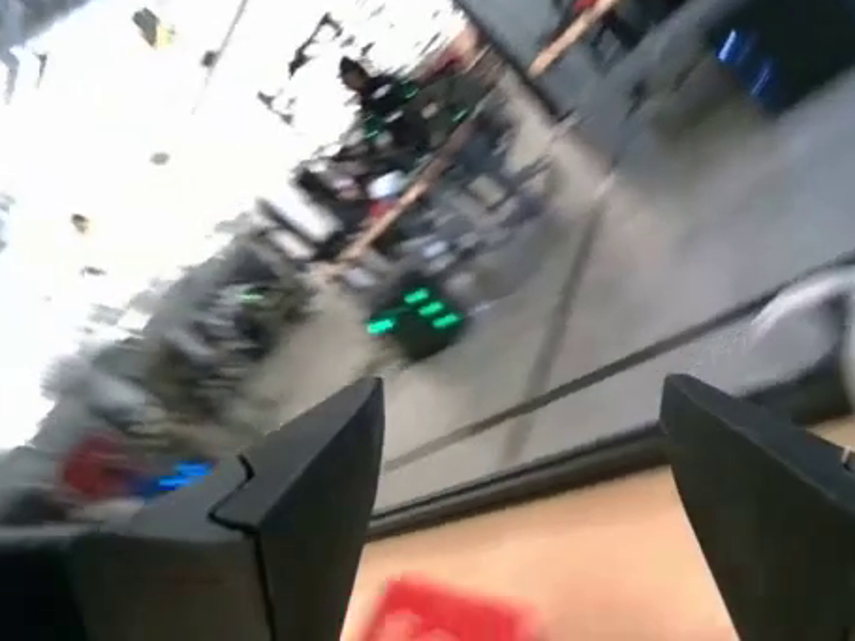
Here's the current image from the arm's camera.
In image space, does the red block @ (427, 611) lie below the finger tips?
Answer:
Yes
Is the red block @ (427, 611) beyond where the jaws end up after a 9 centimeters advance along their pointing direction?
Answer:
Yes
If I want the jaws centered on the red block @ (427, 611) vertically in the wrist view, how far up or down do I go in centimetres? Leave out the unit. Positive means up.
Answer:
-24.0
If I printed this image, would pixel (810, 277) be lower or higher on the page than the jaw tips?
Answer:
Higher
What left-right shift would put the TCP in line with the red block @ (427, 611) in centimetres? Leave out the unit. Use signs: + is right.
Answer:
-3.8
